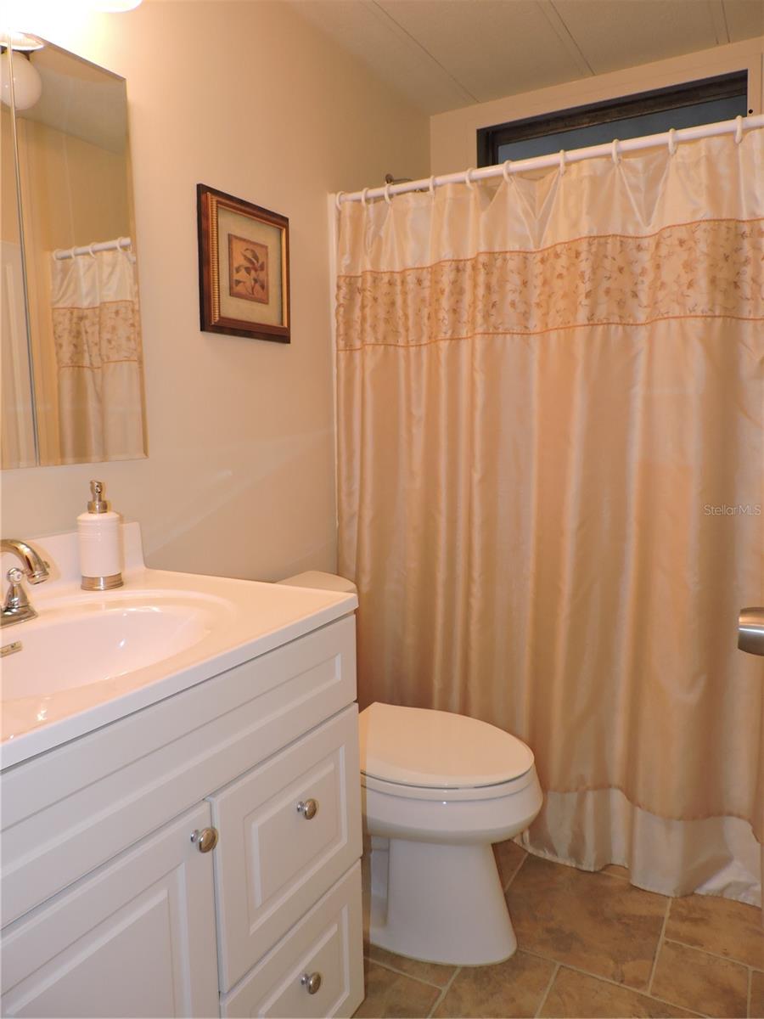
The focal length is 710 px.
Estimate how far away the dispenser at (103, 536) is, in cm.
130.7
